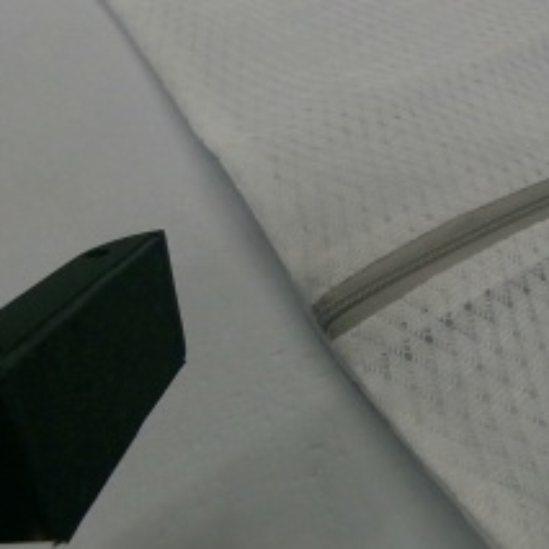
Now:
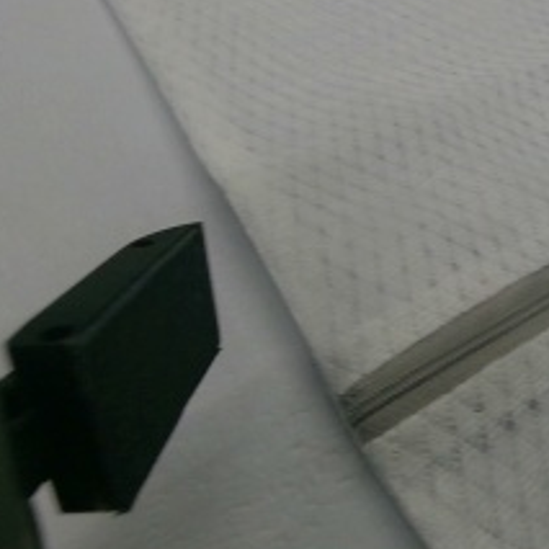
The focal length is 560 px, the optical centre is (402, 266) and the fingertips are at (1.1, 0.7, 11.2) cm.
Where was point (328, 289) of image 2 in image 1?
[303, 226]
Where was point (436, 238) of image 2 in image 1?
[391, 187]
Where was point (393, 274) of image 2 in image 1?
[355, 214]
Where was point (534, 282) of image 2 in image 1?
[471, 217]
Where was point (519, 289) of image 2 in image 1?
[458, 223]
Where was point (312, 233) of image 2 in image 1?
[290, 186]
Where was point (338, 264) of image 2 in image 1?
[311, 208]
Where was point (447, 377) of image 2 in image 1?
[398, 286]
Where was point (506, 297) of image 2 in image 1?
[447, 229]
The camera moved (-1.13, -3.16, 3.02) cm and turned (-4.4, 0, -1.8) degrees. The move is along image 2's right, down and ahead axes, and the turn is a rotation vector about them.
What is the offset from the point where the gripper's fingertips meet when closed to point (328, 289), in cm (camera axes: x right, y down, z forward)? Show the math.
Match in image 1: (303, 226)
Lens distortion: small
With the camera's turn undone = (303, 226) rotated by (4.4, 0, 1.8) degrees = (304, 179)
Parallax in y = 179 − 289 = -110 px
Pixels from centre = 179 − 266 = -87 px
Depth = (focal length × move down − pixels from centre × move ahead) / parallax = (560 × (-3.16) − (-87) × 3.02) / (-110) = (-1769.6 − (-262.74)) / (-110) = -1506.86 / (-110) = 13.7 cm
Right of the camera = (x − centre x) × depth / focal length = (328 − 402) × 13.7 / 560 = -1.8 cm
Down from the camera = (y − centre y) × depth / focal length = (289 − 266) × 13.7 / 560 = 0.6 cm
Offset = (right, down, depth) − fingertips = (-1.8, 0.6, 13.7) − (1.1, 0.7, 11.2) = (-2.9, -0.1, 2.5) cm
Between the fingers? no
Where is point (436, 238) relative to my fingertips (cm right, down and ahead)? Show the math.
Match in image 1: (391, 187)
Lens distortion: small
With the camera's turn undone = (391, 187) rotated by (4.4, 0, 1.8) degrees = (394, 142)
Parallax in y = 142 − 238 = -96 px
Pixels from centre = 142 − 266 = -124 px
Depth = (focal length × move down − pixels from centre × move ahead) / parallax = (560 × (-3.16) − (-124) × 3.02) / (-96) = (-1769.6 − (-374.48)) / (-96) = -1395.12 / (-96) = 14.5 cm
Right of the camera = (x − centre x) × depth / focal length = (436 − 402) × 14.5 / 560 = 0.9 cm
Down from the camera = (y − centre y) × depth / focal length = (238 − 266) × 14.5 / 560 = -0.7 cm
Offset = (right, down, depth) − fingertips = (0.9, -0.7, 14.5) − (1.1, 0.7, 11.2) = (-0.2, -1.4, 3.3) cm
Between the fingers? no
